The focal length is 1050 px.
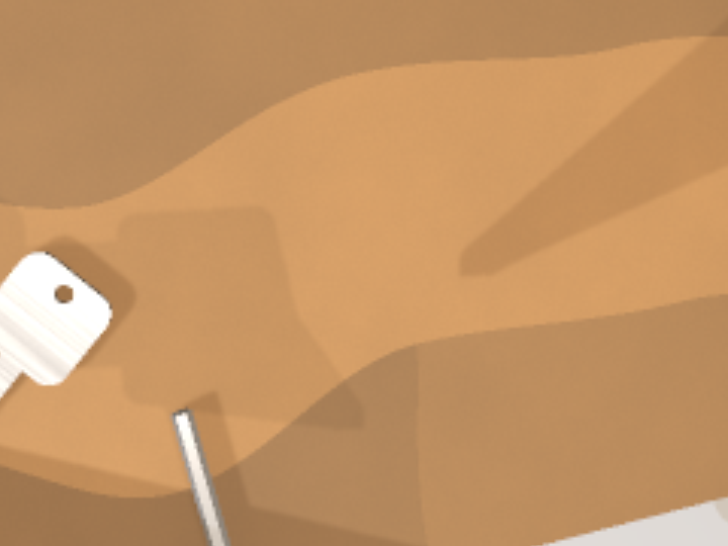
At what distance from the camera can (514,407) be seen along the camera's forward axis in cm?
22.8

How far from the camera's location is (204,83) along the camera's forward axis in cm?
21.1

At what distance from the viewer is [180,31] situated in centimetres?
20.9

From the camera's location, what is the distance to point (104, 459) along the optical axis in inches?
8.53

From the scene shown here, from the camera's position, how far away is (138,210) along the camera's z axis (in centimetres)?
21.2

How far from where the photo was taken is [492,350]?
0.741 ft
